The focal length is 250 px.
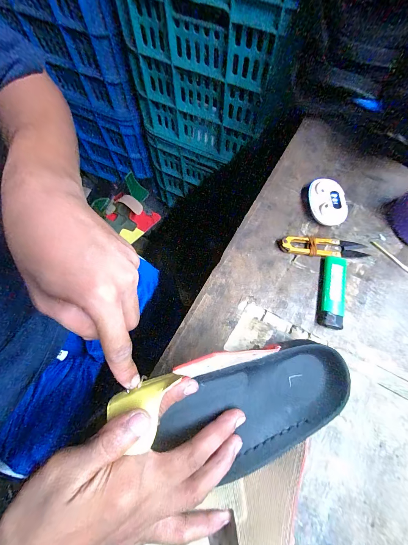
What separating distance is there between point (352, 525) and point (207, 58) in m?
0.638

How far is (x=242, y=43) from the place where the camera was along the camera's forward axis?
39.7cm

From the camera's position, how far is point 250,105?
475 millimetres

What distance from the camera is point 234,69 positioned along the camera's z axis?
436 millimetres

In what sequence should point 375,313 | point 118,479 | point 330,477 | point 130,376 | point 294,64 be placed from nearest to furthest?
1. point 118,479
2. point 130,376
3. point 330,477
4. point 375,313
5. point 294,64

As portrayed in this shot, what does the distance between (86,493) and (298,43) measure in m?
0.536

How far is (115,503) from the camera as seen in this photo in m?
0.147

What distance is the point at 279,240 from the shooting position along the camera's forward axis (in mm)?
299

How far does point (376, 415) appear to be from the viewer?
0.236m

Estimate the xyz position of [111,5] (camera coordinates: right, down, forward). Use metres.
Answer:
(-0.160, -0.454, 0.443)

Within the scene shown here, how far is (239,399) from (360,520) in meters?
0.148

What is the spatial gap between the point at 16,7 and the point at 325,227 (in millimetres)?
720

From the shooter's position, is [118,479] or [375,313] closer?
[118,479]

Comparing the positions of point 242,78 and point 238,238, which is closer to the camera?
point 238,238

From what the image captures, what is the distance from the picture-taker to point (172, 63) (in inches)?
18.73

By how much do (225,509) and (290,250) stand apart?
249mm

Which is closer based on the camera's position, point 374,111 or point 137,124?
point 374,111

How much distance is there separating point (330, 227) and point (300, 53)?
261 mm

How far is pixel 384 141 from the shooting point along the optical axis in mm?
336

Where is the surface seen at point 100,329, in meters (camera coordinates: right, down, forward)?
(-0.072, 0.040, 0.169)

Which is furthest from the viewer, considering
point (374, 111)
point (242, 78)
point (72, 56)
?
point (72, 56)

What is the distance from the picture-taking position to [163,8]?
1.326ft

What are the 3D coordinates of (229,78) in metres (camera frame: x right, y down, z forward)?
(0.043, -0.336, 0.451)
